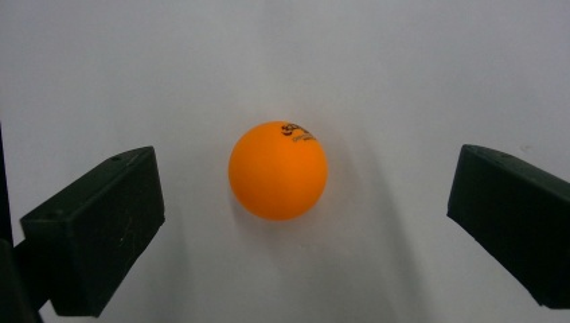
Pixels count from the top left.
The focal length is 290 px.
Looking at the ball at x=278, y=170, how wide is it? Reply in plain English.
Answer: Around 4 centimeters across.
distance camera the ball at x=278, y=170
Reply in plain English.
Answer: It's about 10 centimeters away.
